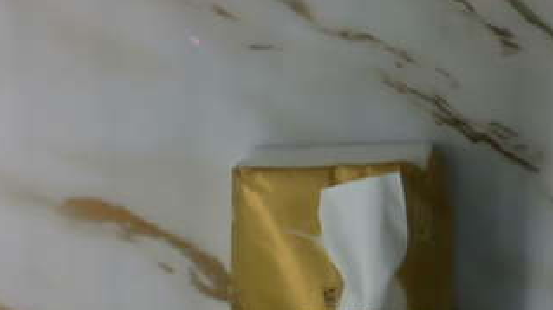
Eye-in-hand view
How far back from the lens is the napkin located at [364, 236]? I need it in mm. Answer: Close to 298 millimetres.
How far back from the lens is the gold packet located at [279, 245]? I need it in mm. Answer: Close to 329 millimetres.
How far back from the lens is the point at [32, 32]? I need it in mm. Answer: Close to 389 millimetres.
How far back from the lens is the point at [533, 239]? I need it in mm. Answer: Close to 367 millimetres.
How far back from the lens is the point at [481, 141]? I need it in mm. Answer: Close to 364 millimetres.
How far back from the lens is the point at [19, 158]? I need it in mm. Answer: Close to 399 millimetres.
